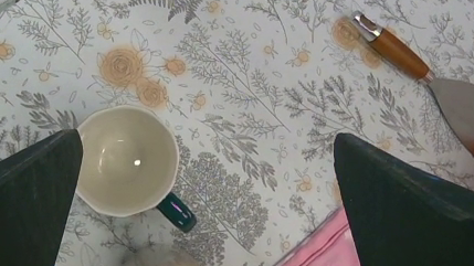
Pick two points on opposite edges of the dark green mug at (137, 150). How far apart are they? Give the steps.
True size ~ 7.9 cm
Endpoints: (136, 213), (139, 109)
Size in the image = sqrt((139 - 136)**2 + (213 - 109)**2) = 104 px
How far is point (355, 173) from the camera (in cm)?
12.9
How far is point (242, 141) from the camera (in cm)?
46.1
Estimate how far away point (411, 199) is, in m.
0.093
